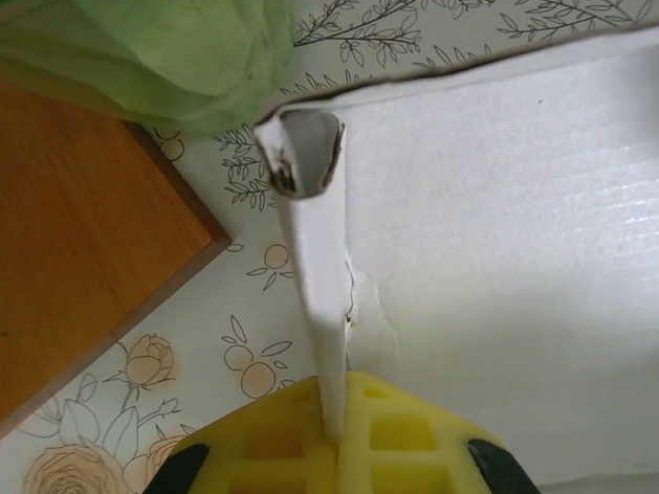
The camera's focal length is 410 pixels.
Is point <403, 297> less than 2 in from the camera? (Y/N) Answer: N.
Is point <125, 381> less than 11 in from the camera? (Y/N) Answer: Y.
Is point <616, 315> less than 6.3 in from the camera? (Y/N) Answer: Y.
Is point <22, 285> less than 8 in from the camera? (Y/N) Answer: Y.
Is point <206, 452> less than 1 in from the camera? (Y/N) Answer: N.
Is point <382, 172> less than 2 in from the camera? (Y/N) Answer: N.
